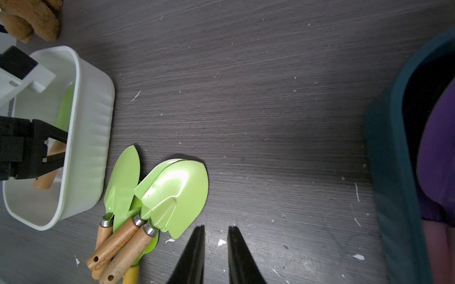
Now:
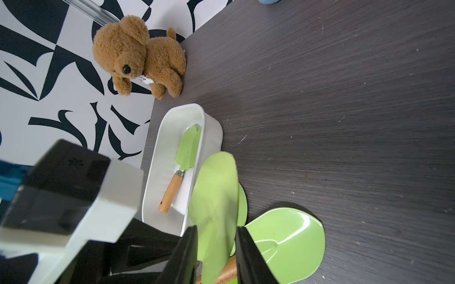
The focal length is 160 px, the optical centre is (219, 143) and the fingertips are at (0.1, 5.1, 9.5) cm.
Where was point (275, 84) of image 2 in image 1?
[166, 37]
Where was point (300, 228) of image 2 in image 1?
[189, 174]
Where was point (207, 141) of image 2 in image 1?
[89, 95]
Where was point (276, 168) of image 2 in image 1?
[167, 123]
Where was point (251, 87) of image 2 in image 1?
[143, 37]
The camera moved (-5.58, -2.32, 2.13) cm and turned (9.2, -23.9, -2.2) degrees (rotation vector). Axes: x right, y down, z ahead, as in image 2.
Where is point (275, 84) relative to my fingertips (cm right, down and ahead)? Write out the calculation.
Match in image 1: (166, 37)
Lens distortion: small
Corrected for the turn = (166, 37) rotated by (-9.2, 23.9, 2.2) degrees = (239, 74)
Disparity in x = 239 − 275 = -36 px
Pixels from centre = 239 − 219 = 20 px
Depth = (focal length × move right − pixels from centre × move ahead) / disparity = (160 × (-5.58) − 20 × 2.13) / (-36) = (-892.8 − 42.6) / (-36) = -935.4 / (-36) = 26.0 cm
Right of the camera ≈ 9.2 cm
Down from the camera ≈ -8.9 cm
Offset = (right, down, depth) − fingertips = (9.2, -8.9, 26.0) − (0.1, 5.1, 9.5) = (9.1, -14.0, 16.5) cm
Between the fingers? no
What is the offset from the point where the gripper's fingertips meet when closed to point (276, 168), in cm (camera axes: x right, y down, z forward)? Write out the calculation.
Match in image 1: (167, 123)
Lens distortion: small
Corrected for the turn = (167, 123) rotated by (-9.2, 23.9, 2.2) degrees = (236, 149)
Disparity in x = 236 − 276 = -40 px
Pixels from centre = 236 − 219 = 17 px
Depth = (focal length × move right − pixels from centre × move ahead) / disparity = (160 × (-5.58) − 17 × 2.13) / (-40) = (-892.8 − 36.21) / (-40) = -929.01 / (-40) = 23.2 cm
Right of the camera ≈ 8.4 cm
Down from the camera ≈ 3.5 cm
Offset = (right, down, depth) − fingertips = (8.4, 3.5, 23.2) − (0.1, 5.1, 9.5) = (8.3, -1.6, 13.7) cm
Between the fingers? no
